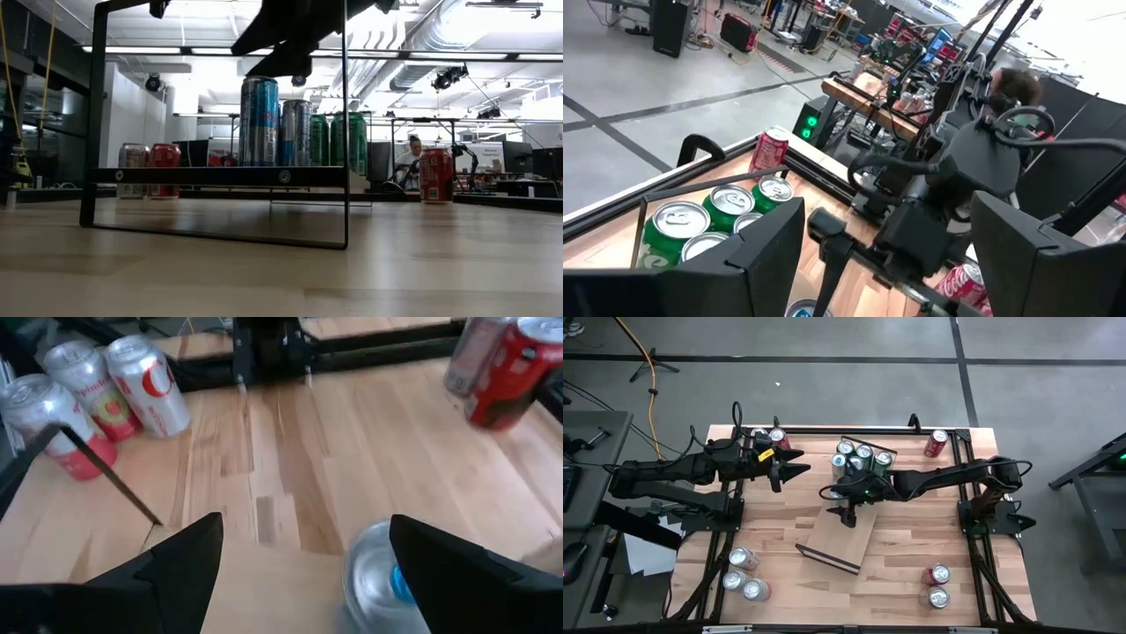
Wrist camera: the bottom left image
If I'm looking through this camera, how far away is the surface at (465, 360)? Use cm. 38.1 cm
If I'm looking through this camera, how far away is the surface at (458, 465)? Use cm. 34.7 cm
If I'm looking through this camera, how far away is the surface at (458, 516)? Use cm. 30.8 cm
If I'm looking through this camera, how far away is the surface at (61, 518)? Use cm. 34.4 cm
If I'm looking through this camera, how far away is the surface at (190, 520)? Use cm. 33.0 cm
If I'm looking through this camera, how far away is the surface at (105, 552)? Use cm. 31.3 cm
